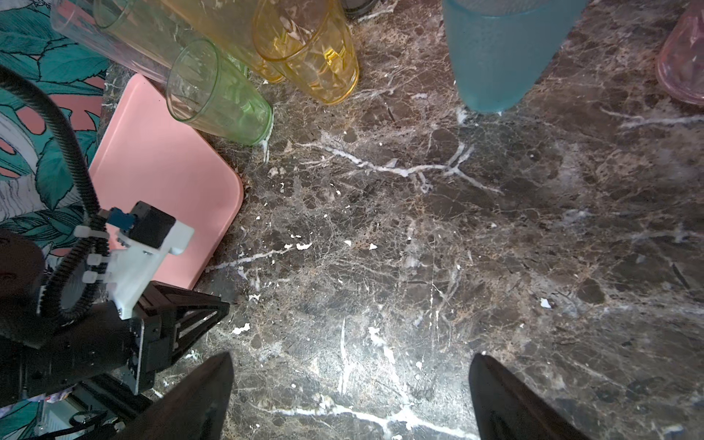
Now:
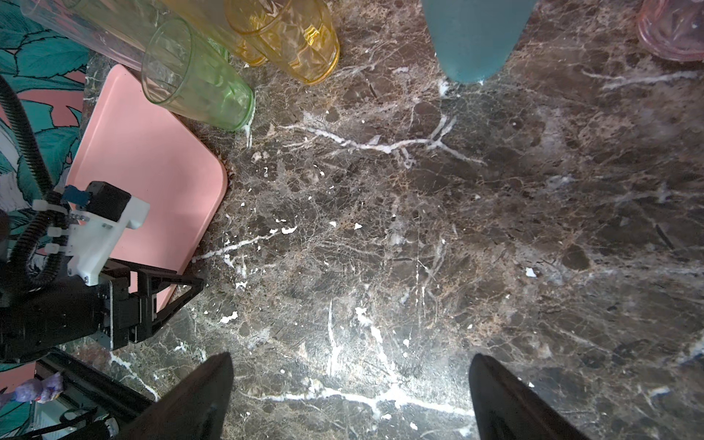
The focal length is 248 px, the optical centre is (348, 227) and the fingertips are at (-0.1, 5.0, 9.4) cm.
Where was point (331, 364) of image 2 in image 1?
[343, 381]
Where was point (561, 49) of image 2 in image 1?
[580, 86]
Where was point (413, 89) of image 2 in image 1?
[431, 115]
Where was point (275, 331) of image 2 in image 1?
[287, 345]
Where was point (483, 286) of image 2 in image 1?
[497, 314]
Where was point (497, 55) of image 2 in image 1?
[517, 90]
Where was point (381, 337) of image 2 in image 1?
[394, 358]
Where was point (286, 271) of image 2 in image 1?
[299, 287]
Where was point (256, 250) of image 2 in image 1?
[271, 264]
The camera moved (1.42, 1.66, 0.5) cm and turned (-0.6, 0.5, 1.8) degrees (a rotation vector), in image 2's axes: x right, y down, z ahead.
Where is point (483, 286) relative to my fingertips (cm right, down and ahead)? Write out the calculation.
In image 1: (497, 314)
Lens distortion: small, but non-square pixels can throw off triangulation
Depth ≈ 20.6 cm
Right of the camera ≈ 11.2 cm
Down from the camera ≈ 4.6 cm
From the fingertips = (right, down, depth) - fingertips = (11.2, 4.6, 20.6) - (-0.1, 5.0, 9.4) = (11.3, -0.4, 11.2) cm
Between the fingers? no
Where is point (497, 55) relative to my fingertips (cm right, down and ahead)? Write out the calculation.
In image 1: (517, 90)
Lens distortion: small
Without the rotation = (517, 90) rotated by (0.6, -0.5, -1.8) degrees = (510, 82)
Disparity in y = 82 - 55 = 27 px
Pixels from centre = 82 - 227 = -145 px
Depth = (focal length × move down - pixels from centre × move ahead) / disparity = (248 × 1.66 - (-145) × 0.5) / 27 = (411.68 - (-72.5)) / 27 = 484.18 / 27 = 17.9 cm
Right of the camera ≈ 10.7 cm
Down from the camera ≈ -11.6 cm
From the fingertips = (right, down, depth) - fingertips = (10.7, -11.6, 17.9) - (-0.1, 5.0, 9.4) = (10.8, -16.6, 8.5) cm
Between the fingers? no
